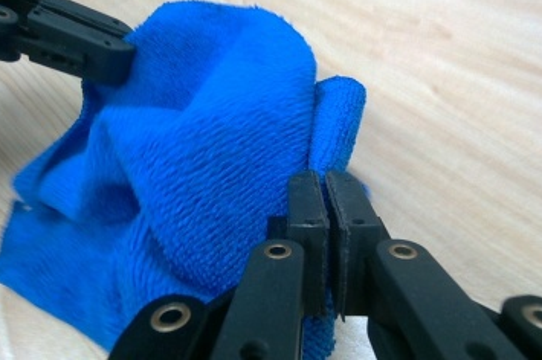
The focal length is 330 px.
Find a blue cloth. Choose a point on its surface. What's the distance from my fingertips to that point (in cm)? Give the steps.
Where the fingertips would meet: pixel (317, 196), depth ≈ 11.2 cm
Blue cloth: pixel (150, 192), depth ≈ 10.5 cm
Ahead = object depth - fingertip depth = 10.5 - 11.2 = -0.7 cm
Right of the fingertips ≈ -5.3 cm
Down from the fingertips ≈ -0.1 cm
Straight-line distance = √(ahead² + right² + down²) = √((-0.7)² + (-5.3)² + (-0.1)²) = 5.3 cm
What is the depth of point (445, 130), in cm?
18.1
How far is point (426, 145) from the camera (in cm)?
17.6
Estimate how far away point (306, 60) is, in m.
0.130
